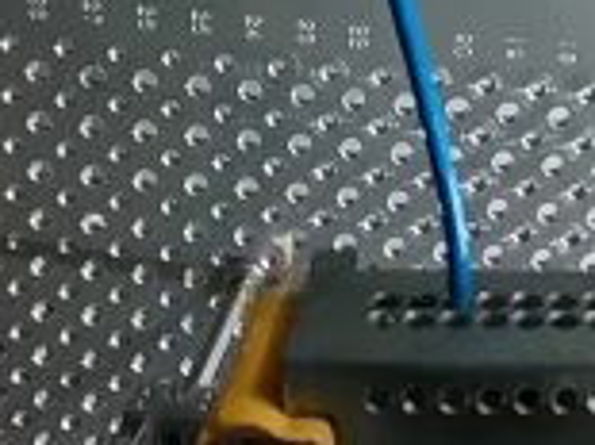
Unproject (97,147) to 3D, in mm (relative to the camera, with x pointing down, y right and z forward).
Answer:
(-29, -77, 466)

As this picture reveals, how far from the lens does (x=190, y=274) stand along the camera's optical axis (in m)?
0.483

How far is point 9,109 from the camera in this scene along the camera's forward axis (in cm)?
46.6

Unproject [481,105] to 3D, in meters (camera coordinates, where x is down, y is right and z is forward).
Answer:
(-0.045, 0.070, 0.439)

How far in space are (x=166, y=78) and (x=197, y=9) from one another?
30mm

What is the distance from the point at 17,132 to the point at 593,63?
0.224 m

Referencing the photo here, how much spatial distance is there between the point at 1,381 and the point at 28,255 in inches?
2.34

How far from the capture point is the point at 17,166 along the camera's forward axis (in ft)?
1.554

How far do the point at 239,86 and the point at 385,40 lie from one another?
59 mm

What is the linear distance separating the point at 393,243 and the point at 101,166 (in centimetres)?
11.8

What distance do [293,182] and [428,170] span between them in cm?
5.3

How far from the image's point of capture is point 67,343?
0.499 m

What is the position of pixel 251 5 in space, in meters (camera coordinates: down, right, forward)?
(-0.082, -0.017, 0.438)

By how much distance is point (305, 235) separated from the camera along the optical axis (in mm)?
468

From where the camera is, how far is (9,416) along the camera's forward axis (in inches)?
20.26

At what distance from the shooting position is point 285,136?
45.4cm

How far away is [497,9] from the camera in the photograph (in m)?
0.425

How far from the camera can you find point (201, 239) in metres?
0.475
